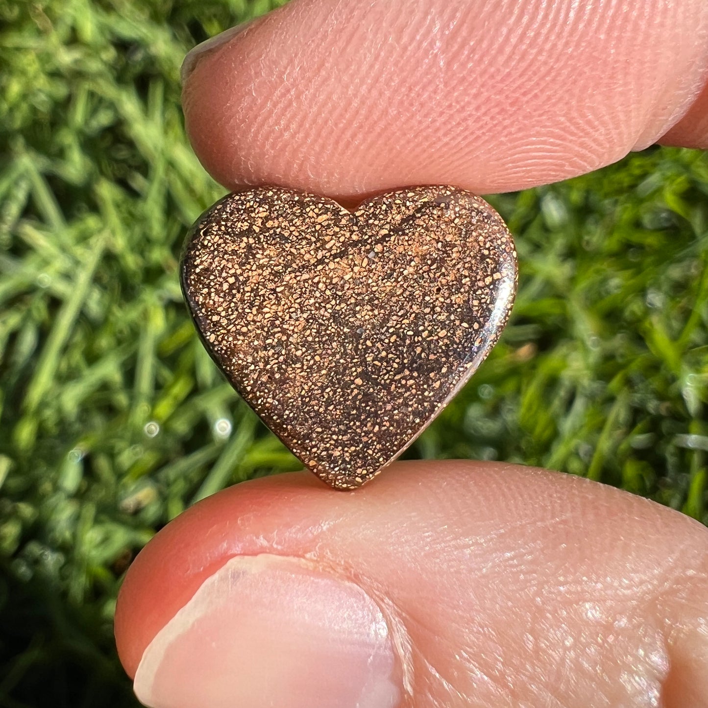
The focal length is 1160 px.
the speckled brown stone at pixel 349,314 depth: 7.4 cm
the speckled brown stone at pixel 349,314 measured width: 2.0 cm
